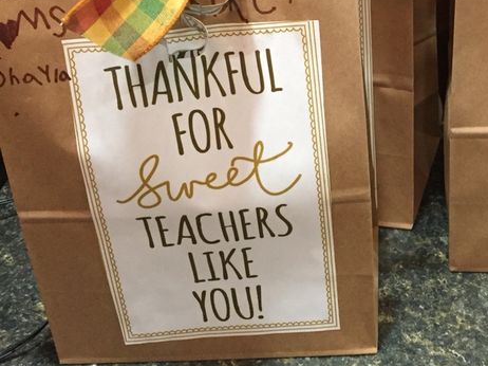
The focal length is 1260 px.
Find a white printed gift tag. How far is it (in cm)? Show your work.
Location: (209, 180)
Edges: (184, 31), (238, 332)
Apparent size = sqrt((238 - 184)^2 + (332 - 31)^2) = 306 px
Actual size ≈ 19.0 cm
Distance from the camera = focal length * actual size / apparent size = 1260 * 19.0 / 306 = 78.2 cm
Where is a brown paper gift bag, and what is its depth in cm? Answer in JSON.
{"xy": [382, 8], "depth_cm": 86.2}
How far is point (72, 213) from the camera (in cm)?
78.1
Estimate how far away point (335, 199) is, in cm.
79.1
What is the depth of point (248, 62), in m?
0.751
